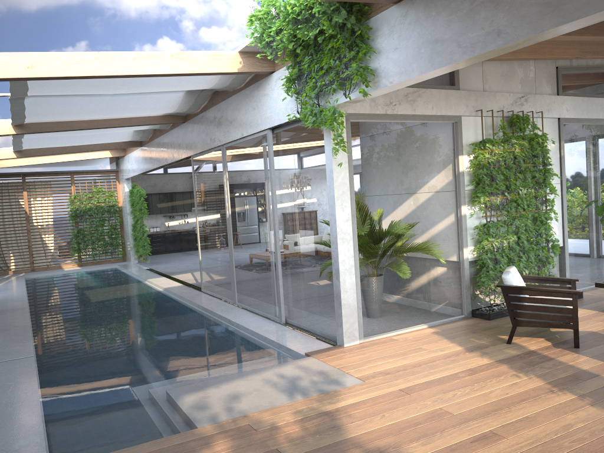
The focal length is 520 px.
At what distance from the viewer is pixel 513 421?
3.81 meters

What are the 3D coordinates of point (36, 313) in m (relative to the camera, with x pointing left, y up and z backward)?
(4.95, -1.62, -9.75)

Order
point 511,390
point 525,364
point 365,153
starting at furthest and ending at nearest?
point 365,153, point 525,364, point 511,390

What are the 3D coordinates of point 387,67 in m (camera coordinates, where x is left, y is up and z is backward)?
(-0.80, 1.48, -4.86)

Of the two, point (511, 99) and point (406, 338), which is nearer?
point (406, 338)

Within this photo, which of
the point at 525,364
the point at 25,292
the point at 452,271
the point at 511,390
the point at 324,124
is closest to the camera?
the point at 511,390

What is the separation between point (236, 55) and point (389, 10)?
249 cm

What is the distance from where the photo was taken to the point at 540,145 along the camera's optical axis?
7348 mm

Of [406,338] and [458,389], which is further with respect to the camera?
[406,338]

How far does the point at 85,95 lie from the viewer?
8.01m

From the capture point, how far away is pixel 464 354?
540 centimetres

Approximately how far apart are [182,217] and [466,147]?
1522cm

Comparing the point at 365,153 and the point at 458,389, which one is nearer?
the point at 458,389

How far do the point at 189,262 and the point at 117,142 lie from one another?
13.8 ft

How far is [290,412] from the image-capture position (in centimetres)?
424

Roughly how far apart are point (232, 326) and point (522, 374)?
424 cm

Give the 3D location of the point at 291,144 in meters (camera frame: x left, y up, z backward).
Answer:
(0.14, 1.08, -6.87)

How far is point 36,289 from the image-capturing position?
12.8m

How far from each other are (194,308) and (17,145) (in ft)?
20.3

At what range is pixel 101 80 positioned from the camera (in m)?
6.67

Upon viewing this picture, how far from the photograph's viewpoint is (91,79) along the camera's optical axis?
21.6 ft

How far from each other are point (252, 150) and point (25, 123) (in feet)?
14.7

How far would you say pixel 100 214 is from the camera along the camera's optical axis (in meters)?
17.2
